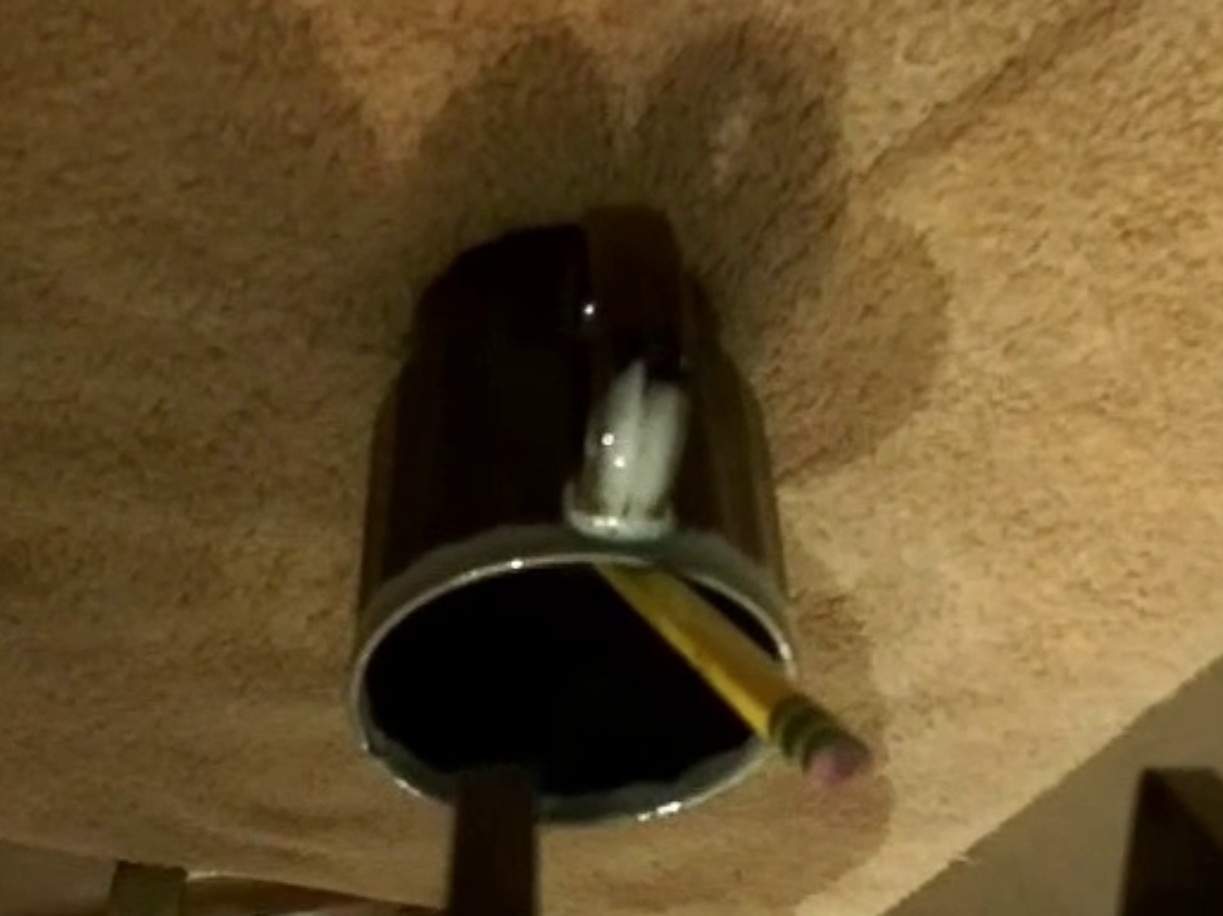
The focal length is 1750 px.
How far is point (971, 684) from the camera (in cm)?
41.5
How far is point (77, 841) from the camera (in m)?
0.468
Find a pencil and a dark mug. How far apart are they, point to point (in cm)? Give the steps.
Pencil: at (776, 712), depth ≈ 25.8 cm
Dark mug: at (565, 450), depth ≈ 26.1 cm
Gap in the image plane ≈ 5.0 cm
Depth gap = 26.1 − 25.8 = 0.3 cm
Total distance = √(gap in the image plane² + depth gap²) = √(5.0² + 0.3²) = 5.0 cm
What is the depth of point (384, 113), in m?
0.289
